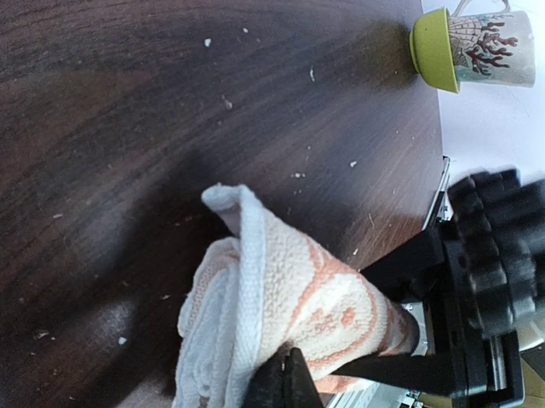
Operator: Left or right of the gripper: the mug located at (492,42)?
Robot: Right, that's it.
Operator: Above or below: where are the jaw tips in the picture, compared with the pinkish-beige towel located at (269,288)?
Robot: In the picture, the jaw tips are below the pinkish-beige towel located at (269,288).
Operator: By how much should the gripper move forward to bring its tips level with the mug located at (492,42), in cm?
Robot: About 20.0 centimeters.
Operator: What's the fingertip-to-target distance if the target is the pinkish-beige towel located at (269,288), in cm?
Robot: That's about 3.9 centimeters.
